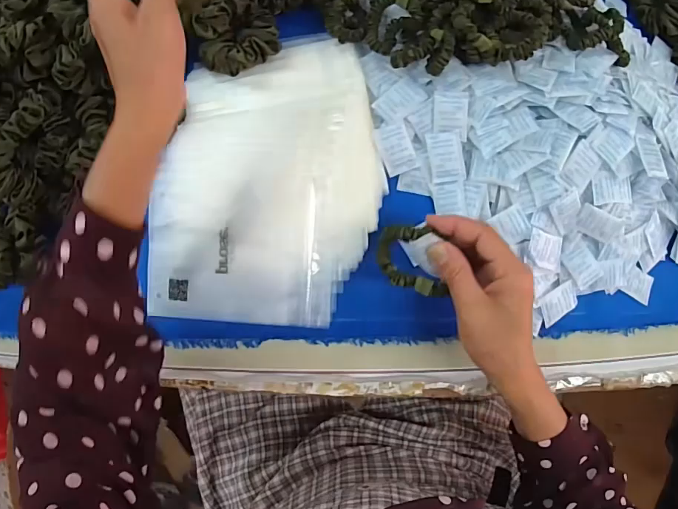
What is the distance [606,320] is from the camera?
0.41m

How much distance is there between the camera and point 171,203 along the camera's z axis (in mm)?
417

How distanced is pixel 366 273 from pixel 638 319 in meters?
0.30

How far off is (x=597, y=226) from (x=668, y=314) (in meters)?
0.15

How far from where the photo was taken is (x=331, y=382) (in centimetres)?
41.2

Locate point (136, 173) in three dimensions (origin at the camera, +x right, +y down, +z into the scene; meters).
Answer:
(-0.130, -0.054, 0.270)

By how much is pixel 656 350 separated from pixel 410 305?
287 mm

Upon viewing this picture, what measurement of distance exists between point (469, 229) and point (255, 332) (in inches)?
8.56

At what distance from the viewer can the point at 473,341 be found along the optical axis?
0.33 m

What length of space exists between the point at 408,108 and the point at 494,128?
0.09 m

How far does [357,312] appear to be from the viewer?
41.8 cm

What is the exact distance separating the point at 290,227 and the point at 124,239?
177 millimetres

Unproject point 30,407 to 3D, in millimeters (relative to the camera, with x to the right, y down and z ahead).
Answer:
(-213, 102, 246)

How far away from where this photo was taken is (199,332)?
0.42 meters

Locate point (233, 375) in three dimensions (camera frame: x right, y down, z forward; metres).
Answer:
(-0.101, 0.115, 0.418)

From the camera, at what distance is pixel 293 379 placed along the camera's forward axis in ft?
1.36

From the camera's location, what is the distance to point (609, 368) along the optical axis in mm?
401

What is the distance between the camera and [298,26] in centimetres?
45.1
